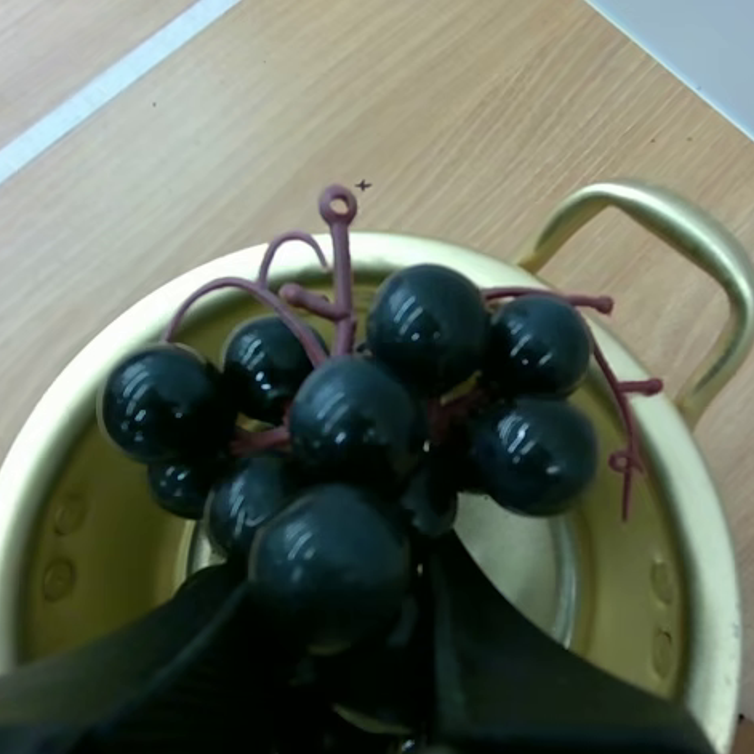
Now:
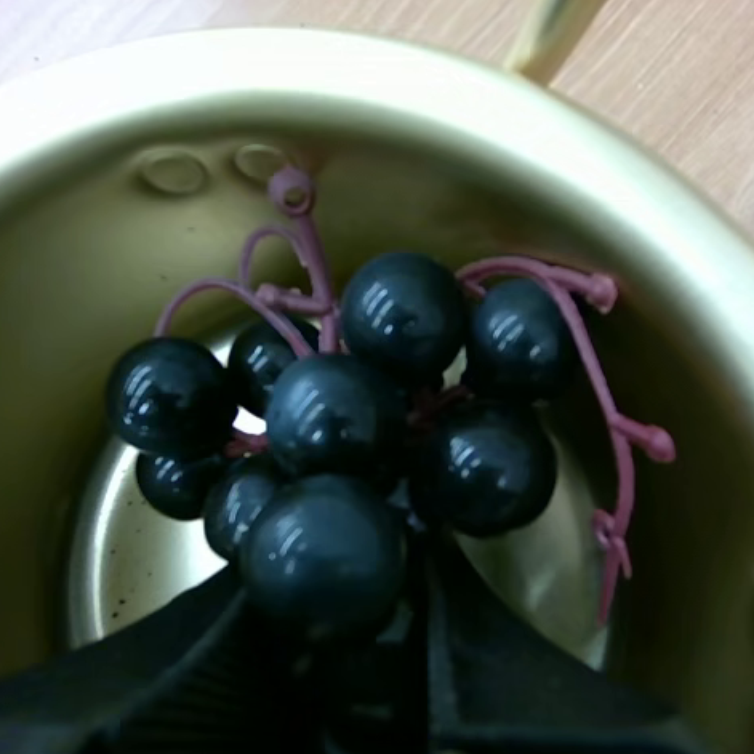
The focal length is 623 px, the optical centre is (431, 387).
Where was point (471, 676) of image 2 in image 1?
on the gripper
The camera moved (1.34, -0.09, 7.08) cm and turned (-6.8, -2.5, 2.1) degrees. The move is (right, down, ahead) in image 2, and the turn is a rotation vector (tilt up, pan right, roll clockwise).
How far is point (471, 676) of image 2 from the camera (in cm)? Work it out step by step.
Same point in image 1: it moves with the camera, so can't triangulate
Depth by eye ≈ 6.2 cm
